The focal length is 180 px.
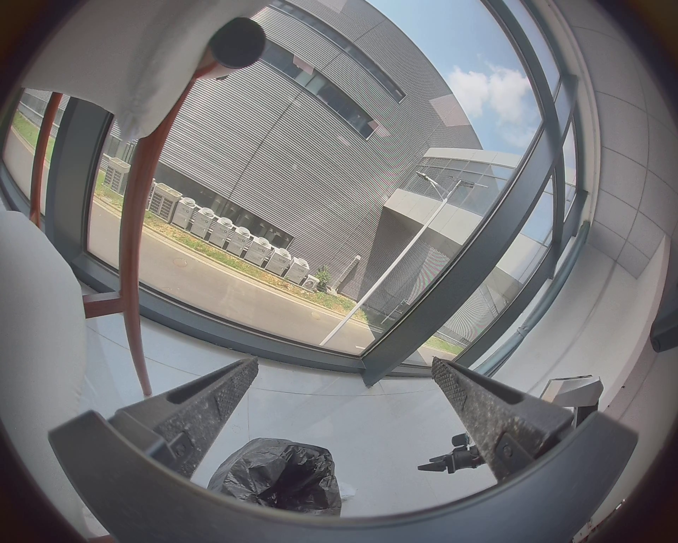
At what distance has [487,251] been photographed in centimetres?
72.2

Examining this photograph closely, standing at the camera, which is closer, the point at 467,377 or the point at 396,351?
the point at 467,377

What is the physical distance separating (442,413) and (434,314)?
1039 mm

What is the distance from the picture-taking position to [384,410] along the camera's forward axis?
2.775 feet

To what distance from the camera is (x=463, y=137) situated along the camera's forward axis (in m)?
0.67

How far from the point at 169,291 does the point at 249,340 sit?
355 millimetres

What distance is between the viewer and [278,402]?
56.6 centimetres

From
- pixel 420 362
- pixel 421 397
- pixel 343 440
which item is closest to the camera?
pixel 343 440

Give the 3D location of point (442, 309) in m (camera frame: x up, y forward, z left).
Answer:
(-0.181, 0.805, -0.500)

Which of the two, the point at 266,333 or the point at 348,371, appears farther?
the point at 348,371

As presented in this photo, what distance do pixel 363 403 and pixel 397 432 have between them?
257 millimetres

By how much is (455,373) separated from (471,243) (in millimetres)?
976

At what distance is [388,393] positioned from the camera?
99.3 centimetres

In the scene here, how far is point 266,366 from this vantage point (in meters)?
0.66

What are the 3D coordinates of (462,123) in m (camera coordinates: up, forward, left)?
(0.721, 0.631, -0.603)

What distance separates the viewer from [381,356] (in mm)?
949

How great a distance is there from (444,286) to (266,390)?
0.91 meters

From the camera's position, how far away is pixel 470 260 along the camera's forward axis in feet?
2.56

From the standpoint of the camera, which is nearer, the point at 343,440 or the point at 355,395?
the point at 343,440

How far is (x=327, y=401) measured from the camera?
2.295 ft

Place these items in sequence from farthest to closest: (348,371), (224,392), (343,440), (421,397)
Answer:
(421,397), (348,371), (343,440), (224,392)

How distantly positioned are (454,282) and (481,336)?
58.18 inches

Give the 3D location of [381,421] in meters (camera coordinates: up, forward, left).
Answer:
(-0.762, 0.761, -0.217)
